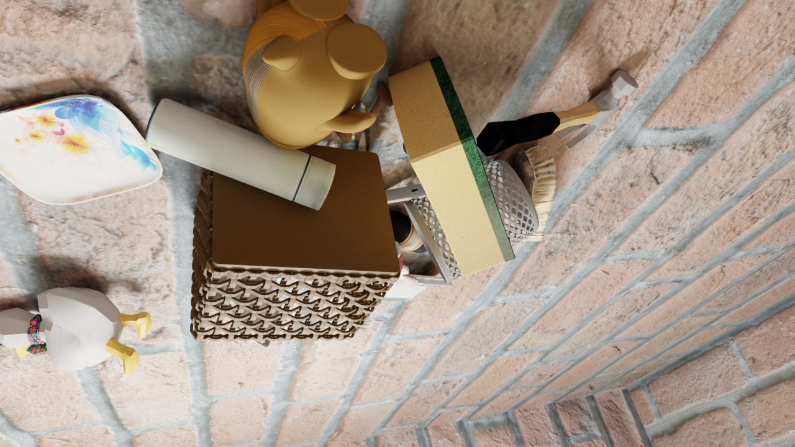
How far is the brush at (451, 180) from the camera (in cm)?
76.8
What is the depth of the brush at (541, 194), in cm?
105.9
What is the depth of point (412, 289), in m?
1.270
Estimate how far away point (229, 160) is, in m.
0.693
